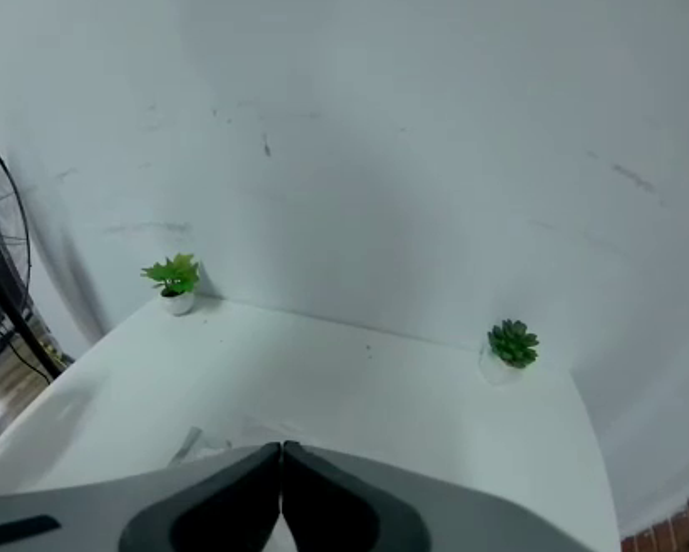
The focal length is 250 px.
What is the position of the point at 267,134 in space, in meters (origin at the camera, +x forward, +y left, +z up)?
(0.298, 0.089, 0.184)

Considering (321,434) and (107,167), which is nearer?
(321,434)

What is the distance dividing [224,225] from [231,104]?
0.17 m

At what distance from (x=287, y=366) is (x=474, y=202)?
0.30 m

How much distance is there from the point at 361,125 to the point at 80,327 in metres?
0.97

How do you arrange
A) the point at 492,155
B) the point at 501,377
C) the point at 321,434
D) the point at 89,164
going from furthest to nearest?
the point at 89,164
the point at 501,377
the point at 492,155
the point at 321,434

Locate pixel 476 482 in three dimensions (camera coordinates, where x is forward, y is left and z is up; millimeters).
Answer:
(197, -145, -197)

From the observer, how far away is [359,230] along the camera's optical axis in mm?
332

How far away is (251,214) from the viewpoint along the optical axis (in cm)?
34.9

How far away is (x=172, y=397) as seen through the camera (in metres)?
0.23

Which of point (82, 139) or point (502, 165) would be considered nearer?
point (502, 165)

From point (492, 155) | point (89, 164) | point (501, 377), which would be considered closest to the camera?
point (492, 155)

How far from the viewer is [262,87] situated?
272mm

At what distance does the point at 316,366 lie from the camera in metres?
0.32

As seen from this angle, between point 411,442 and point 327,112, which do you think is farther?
point 327,112

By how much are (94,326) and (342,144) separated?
94.5 centimetres

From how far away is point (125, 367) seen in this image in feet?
0.84

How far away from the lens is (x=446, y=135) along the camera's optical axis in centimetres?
26.8

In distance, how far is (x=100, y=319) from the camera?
1.856ft

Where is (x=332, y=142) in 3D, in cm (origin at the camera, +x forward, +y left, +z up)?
(29.3, 0.9, 15.9)

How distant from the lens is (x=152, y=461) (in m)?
0.16

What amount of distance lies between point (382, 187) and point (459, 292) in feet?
0.55

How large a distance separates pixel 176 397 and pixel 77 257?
0.62 metres
